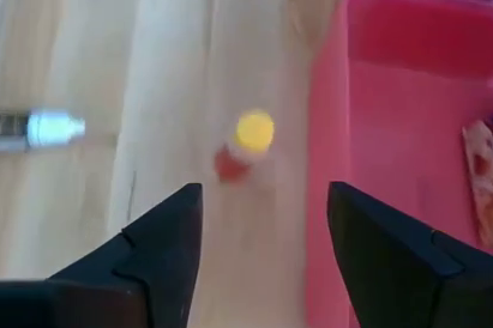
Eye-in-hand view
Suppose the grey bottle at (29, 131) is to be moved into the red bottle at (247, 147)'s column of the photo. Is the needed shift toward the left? no
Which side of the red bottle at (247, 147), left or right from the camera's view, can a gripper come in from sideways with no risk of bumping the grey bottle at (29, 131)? right
